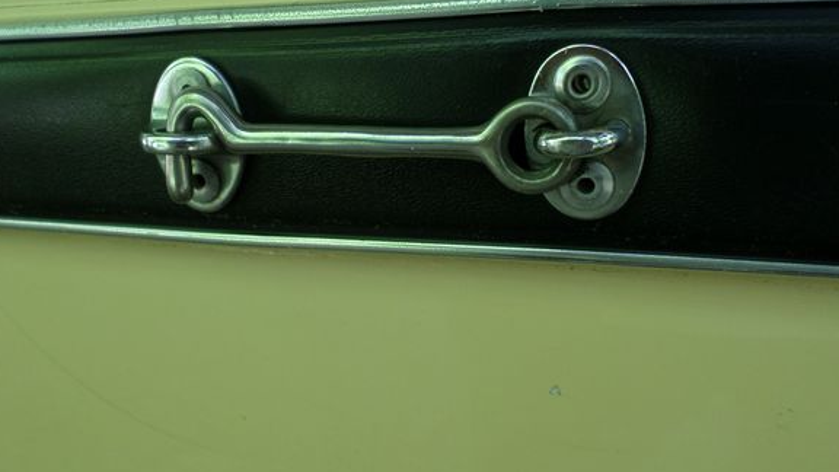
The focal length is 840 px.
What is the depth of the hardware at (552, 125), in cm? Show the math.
Edges: (142, 134), (646, 131)
Real size ≈ 11.7 cm
Size in the image = √((646 − 142)² + (134 − 131)²) = 504 px
Depth = focal length × real size ÷ size in the image = 840 × 11.7 ÷ 504 = 19.5 cm
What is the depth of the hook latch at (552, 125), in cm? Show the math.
Edges: (143, 134), (646, 131)
Real size ≈ 11.6 cm
Size in the image = √((646 − 143)² + (134 − 131)²) = 503 px
Depth = focal length × real size ÷ size in the image = 840 × 11.6 ÷ 503 = 19.4 cm
